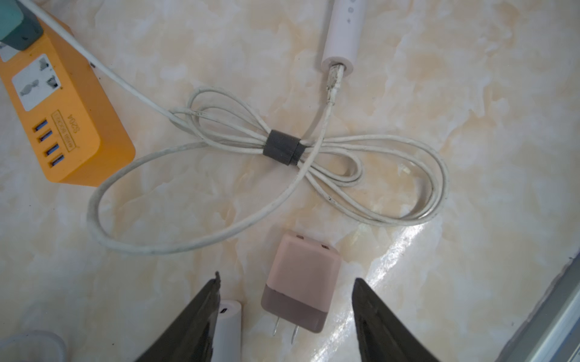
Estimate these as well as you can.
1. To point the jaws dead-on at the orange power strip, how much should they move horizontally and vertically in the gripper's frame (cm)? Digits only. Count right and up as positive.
[-15.4, 4.5]
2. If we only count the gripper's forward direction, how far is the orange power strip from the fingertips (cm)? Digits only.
8.3
